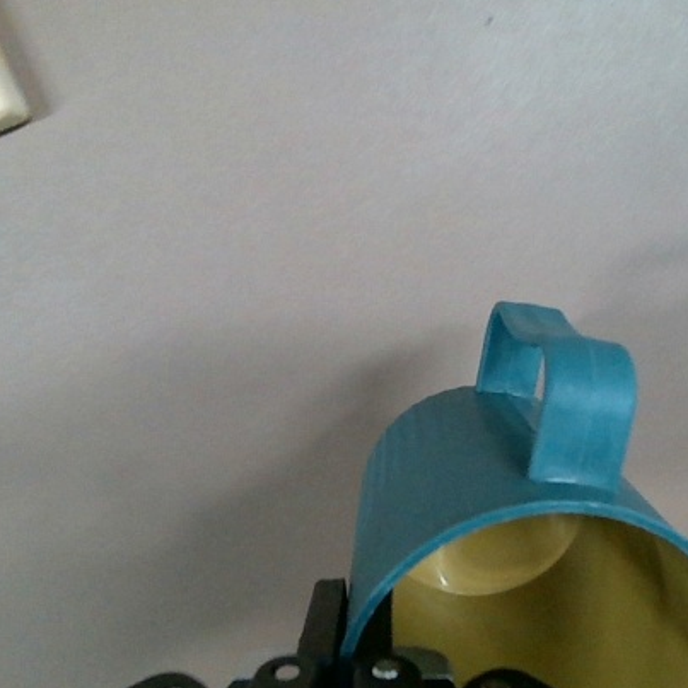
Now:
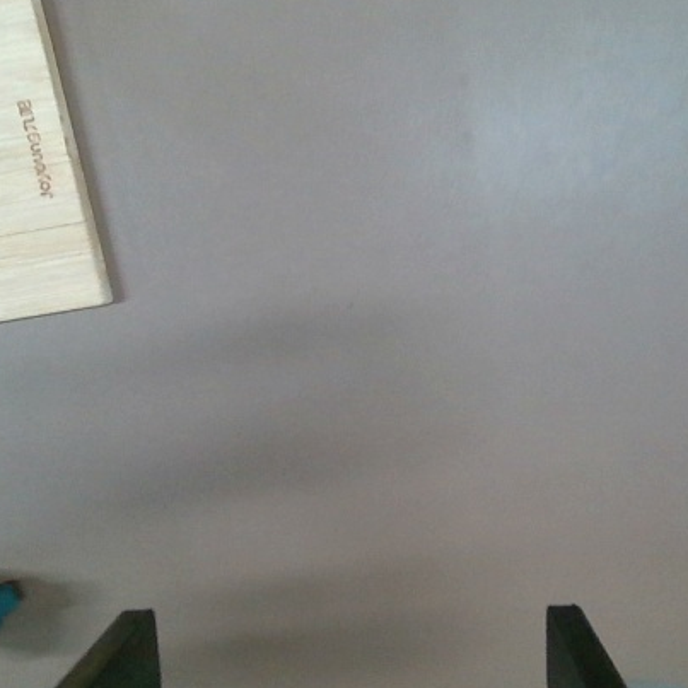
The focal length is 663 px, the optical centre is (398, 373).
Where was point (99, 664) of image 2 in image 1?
on the gripper
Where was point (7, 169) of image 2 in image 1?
out of view
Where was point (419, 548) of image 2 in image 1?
[679, 481]
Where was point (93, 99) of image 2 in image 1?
out of view
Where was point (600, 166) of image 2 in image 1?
out of view
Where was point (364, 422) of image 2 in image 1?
[547, 260]
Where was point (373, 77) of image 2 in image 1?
out of view
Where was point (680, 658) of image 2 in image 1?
out of view
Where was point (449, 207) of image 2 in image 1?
out of view
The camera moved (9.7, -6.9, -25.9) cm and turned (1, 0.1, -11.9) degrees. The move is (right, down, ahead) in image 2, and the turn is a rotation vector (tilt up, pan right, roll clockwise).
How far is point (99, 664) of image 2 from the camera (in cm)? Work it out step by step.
In image 1: it moves with the camera, so can't triangulate
Depth by eye ≈ 12.4 cm
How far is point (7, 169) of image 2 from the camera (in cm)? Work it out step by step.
In image 1: out of view, so can't triangulate
Depth by eye ≈ 48.8 cm
